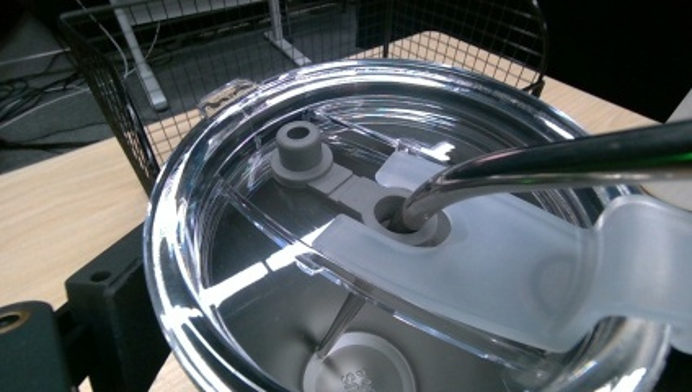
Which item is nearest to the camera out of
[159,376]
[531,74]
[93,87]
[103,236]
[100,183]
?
[159,376]

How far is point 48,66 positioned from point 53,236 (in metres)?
2.112

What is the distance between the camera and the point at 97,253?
300mm

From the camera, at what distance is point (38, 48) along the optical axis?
70.70 inches

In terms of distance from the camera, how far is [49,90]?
5.549 feet

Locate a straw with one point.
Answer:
(557, 159)

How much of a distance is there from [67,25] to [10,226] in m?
0.202

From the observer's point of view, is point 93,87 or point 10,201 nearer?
point 93,87

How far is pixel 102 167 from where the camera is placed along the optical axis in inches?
14.83

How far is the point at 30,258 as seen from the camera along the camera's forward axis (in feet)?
0.971

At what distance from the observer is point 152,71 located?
5.727ft

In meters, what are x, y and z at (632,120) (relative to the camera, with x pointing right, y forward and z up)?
(0.365, 0.448, 0.097)

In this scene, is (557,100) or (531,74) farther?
(531,74)

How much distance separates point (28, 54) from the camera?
179.2 centimetres

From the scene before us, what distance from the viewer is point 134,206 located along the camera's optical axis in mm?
338

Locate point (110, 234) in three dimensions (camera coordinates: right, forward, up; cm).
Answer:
(-21.1, 31.5, -3.4)

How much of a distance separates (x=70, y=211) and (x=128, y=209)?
0.053m

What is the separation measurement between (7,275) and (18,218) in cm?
6.7
